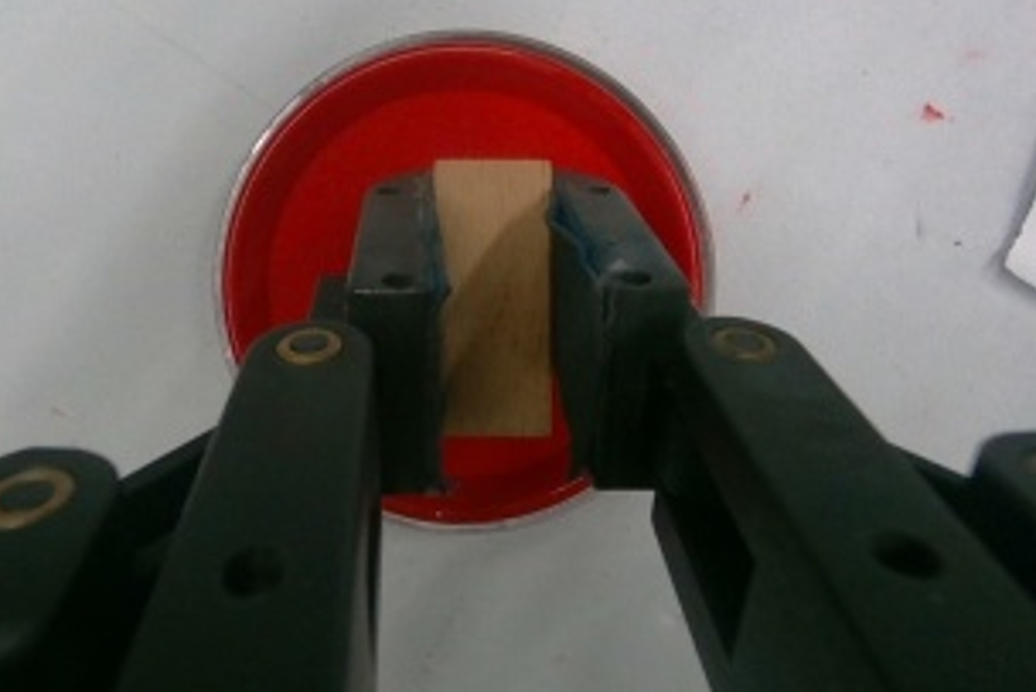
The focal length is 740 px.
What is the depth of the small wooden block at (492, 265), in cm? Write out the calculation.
True size ≈ 3.7 cm
Edge pixels: (492, 161), (492, 434)
Apparent size = 434 - 161 = 273 px
Depth = focal length × true size / apparent size = 740 × 3.7 / 273 = 10.0 cm
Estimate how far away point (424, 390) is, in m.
0.081
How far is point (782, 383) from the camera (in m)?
0.070
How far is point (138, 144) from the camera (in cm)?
13.5
